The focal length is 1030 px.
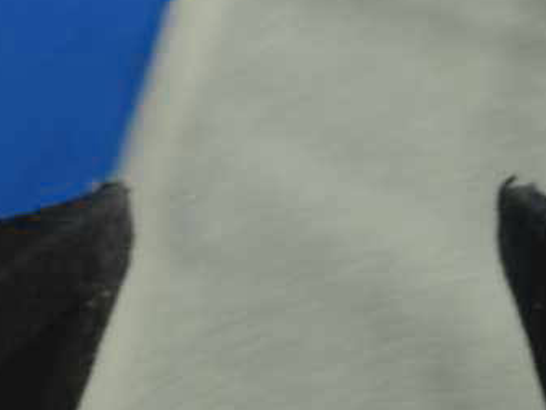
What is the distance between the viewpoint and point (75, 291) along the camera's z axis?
0.142 meters

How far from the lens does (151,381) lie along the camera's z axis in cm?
33.2

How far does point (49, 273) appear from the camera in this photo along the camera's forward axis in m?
0.130

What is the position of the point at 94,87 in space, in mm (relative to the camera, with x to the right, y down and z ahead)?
(-60, -39, 347)

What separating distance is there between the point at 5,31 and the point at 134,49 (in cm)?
4.7

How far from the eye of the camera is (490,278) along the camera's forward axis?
1.022 feet

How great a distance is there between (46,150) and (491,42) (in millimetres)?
152

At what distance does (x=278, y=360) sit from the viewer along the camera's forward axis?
0.324m

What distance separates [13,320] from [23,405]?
0.020m

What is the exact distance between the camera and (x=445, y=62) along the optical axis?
321 mm

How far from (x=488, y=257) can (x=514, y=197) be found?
6.40 inches

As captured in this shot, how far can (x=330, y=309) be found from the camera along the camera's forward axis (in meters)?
0.322

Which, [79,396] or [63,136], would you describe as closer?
[79,396]

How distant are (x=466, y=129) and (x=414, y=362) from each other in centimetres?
7.4

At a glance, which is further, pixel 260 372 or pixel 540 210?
pixel 260 372

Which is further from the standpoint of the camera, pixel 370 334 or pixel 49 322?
pixel 370 334

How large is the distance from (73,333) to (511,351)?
194 millimetres

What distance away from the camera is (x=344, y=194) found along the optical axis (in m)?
0.325

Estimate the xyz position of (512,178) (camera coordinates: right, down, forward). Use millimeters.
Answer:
(73, -8, 312)

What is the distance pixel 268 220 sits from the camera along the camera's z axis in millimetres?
330

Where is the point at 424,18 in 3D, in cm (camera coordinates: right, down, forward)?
(4.8, -5.9, 32.4)
